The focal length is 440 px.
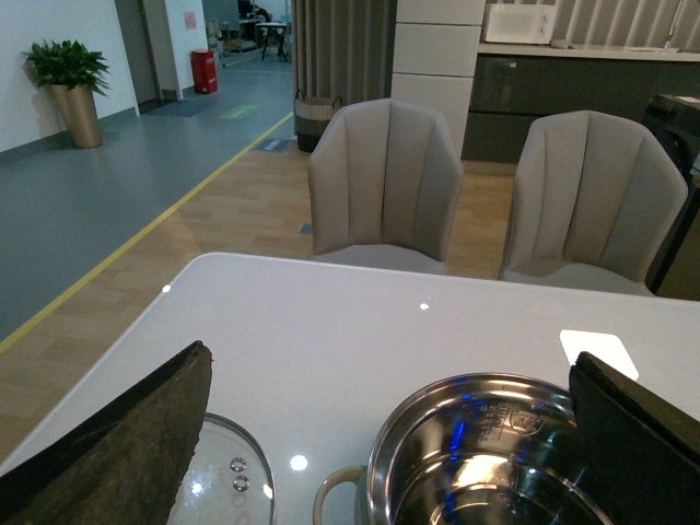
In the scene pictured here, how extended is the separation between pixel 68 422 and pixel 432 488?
0.433 meters

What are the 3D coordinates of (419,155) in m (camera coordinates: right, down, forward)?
(0.219, -0.351, 1.353)

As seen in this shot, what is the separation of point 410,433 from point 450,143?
1087 millimetres

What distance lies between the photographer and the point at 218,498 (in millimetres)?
439

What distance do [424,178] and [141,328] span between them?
96.3 centimetres

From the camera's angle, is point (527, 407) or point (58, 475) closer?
point (58, 475)

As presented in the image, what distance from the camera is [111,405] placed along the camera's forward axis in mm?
76

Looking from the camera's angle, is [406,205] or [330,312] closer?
[330,312]

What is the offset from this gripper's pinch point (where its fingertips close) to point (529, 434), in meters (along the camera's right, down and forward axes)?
(0.153, 0.127, 0.286)

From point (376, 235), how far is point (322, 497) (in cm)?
124.2

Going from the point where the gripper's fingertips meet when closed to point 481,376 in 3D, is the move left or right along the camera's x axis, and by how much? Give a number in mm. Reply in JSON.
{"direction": "right", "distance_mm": 110}

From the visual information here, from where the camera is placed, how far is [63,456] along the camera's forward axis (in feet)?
0.210

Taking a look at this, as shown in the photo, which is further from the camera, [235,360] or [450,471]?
[235,360]

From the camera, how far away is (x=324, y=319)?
0.704 metres

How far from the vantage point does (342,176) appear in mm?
1405

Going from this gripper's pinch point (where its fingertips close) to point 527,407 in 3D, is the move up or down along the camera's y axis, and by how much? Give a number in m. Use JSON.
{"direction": "down", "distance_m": 0.101}

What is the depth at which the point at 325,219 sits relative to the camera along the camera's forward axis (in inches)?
56.15

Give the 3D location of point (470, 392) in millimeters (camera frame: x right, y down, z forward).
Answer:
(108, 109, 384)

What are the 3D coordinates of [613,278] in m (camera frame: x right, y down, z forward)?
(0.816, 0.029, 1.339)

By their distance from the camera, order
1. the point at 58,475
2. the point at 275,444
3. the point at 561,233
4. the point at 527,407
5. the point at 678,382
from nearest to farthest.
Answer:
1. the point at 58,475
2. the point at 527,407
3. the point at 275,444
4. the point at 678,382
5. the point at 561,233

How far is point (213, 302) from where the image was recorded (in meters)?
0.745

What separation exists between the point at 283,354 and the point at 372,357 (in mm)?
128

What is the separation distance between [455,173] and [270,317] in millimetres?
798

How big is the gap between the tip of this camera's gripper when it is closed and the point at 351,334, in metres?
0.578

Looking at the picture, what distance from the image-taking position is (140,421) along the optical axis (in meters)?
0.072

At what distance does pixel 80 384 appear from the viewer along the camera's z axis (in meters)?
0.574

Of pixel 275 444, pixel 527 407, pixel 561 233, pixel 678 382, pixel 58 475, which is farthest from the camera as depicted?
pixel 561 233
